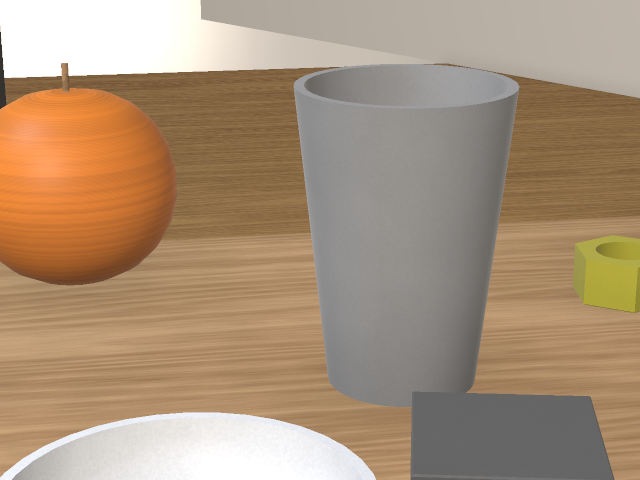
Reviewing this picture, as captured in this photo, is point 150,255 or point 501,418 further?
point 150,255

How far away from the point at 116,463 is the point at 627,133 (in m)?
3.493

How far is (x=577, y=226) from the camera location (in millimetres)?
564

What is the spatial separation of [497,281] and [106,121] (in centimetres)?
15.6

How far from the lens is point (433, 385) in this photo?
39.4 cm

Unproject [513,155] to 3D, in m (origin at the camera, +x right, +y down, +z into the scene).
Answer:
(0.503, -0.220, 3.458)

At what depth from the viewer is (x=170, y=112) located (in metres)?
3.962

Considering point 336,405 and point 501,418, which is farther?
point 336,405

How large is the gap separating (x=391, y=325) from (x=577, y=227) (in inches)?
7.93

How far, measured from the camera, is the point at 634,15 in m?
4.082

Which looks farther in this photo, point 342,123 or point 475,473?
point 342,123

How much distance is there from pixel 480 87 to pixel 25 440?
17.0 cm

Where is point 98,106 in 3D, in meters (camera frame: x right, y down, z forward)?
(-0.079, -0.048, 0.474)

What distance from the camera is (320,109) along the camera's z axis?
37.0 centimetres

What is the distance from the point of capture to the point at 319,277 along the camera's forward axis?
1.307 ft

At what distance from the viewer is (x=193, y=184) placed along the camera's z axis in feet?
10.511

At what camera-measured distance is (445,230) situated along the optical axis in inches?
14.71
